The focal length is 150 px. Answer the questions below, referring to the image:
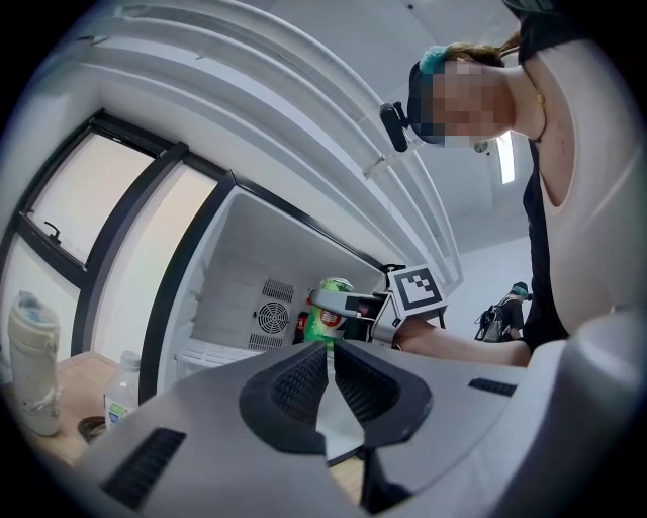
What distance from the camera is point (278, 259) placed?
14.04 inches

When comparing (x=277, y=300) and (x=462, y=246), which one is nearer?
(x=277, y=300)

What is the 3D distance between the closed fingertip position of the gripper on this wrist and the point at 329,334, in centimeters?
11.8

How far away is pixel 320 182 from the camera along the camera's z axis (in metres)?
0.919

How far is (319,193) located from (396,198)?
0.593 meters

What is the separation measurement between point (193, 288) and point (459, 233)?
11.606ft

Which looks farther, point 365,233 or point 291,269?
point 365,233

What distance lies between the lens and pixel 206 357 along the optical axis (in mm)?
165

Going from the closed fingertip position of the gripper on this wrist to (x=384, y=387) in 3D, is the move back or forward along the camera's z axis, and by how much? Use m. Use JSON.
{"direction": "back", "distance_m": 0.054}

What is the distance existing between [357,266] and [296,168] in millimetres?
758

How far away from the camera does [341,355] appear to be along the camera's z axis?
0.094 metres

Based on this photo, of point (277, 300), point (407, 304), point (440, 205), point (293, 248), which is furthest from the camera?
point (440, 205)

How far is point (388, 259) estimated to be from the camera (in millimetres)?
1482

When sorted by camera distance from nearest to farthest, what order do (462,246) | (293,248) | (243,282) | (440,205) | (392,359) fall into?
(392,359)
(293,248)
(243,282)
(440,205)
(462,246)

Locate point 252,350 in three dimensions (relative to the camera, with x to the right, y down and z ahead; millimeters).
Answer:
(-173, 214, 312)

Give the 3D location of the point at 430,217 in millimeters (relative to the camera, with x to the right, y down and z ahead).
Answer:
(1896, -790, 2386)

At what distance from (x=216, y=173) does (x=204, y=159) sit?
0.453ft

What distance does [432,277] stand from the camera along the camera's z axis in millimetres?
177

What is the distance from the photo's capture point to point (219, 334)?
0.923 ft

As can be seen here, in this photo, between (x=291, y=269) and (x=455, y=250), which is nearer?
(x=291, y=269)

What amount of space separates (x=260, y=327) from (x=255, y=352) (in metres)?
0.062

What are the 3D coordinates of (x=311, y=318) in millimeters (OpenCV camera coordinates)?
(-21, 90, 229)

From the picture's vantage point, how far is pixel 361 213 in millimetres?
1158

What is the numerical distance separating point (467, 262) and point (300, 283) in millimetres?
3017

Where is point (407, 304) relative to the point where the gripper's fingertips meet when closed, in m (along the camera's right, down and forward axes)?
(0.093, 0.000, 0.059)

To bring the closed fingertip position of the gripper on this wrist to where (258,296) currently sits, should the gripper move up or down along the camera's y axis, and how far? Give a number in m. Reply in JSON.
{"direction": "down", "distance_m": 0.038}

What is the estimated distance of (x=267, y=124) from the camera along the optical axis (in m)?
0.702
